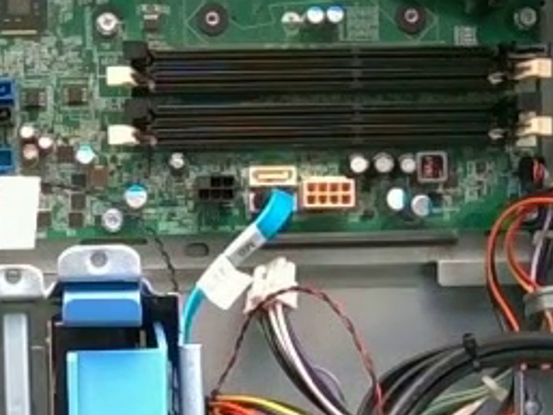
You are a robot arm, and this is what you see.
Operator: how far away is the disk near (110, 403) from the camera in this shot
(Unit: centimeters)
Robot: 17.1 centimeters
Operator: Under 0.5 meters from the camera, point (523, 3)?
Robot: yes
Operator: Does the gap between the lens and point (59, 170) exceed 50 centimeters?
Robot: no
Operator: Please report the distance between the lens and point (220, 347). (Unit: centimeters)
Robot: 32.3 centimeters
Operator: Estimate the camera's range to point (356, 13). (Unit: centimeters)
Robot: 33.6 centimeters
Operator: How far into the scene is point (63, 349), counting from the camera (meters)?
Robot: 0.172 meters
